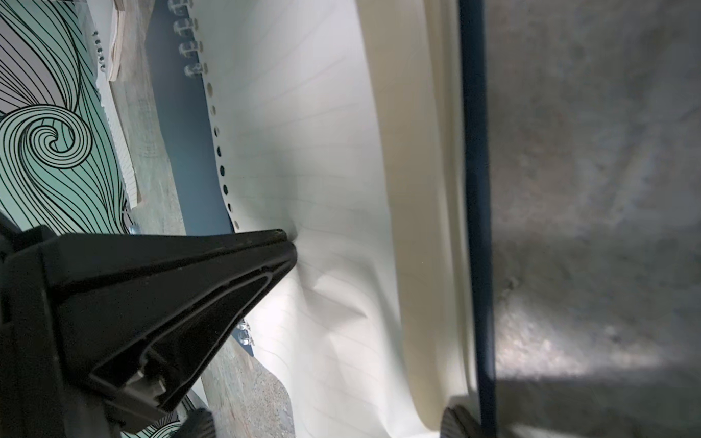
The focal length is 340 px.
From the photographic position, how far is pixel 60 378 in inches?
3.31

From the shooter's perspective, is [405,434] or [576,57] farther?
[405,434]

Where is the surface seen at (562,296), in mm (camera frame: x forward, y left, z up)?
(77, -45, -16)

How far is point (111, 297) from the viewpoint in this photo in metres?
0.10

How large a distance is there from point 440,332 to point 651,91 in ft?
0.22

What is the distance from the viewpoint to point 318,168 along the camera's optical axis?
11.7 cm

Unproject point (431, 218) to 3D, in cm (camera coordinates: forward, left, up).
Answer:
(9.3, -2.1, 0.0)

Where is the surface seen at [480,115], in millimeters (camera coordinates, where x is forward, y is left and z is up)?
(82, -29, 22)

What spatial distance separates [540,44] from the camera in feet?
0.23

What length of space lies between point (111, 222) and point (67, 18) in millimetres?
373

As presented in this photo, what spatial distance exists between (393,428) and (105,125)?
0.79 meters

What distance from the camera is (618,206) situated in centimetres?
6.7

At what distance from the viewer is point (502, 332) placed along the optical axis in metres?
0.09

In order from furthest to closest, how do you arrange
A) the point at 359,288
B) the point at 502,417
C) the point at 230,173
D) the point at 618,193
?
the point at 230,173 → the point at 359,288 → the point at 502,417 → the point at 618,193

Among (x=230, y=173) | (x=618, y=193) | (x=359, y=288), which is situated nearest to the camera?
(x=618, y=193)

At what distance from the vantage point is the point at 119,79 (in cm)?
40.0

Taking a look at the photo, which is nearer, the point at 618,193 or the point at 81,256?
the point at 618,193

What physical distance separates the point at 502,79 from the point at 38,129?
2.707 feet

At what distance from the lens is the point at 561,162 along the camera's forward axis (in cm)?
7.3

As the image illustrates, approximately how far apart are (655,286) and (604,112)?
0.099ft

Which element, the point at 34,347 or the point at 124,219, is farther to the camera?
the point at 124,219

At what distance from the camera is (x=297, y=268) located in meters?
0.15

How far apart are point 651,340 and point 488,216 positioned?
36 mm
